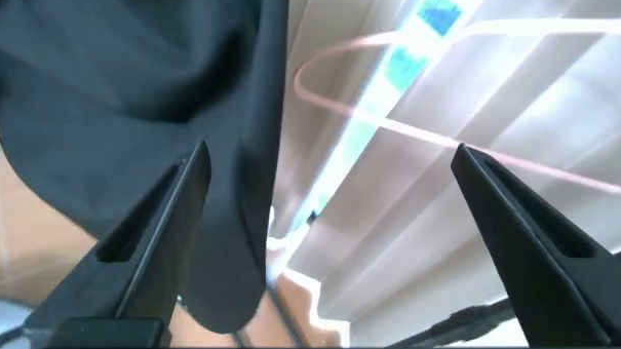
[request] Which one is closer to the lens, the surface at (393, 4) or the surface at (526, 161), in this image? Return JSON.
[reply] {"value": "surface at (526, 161)"}
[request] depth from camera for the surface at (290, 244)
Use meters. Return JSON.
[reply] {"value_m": 1.297}
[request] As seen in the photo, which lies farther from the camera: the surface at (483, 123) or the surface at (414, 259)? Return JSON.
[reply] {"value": "surface at (414, 259)"}
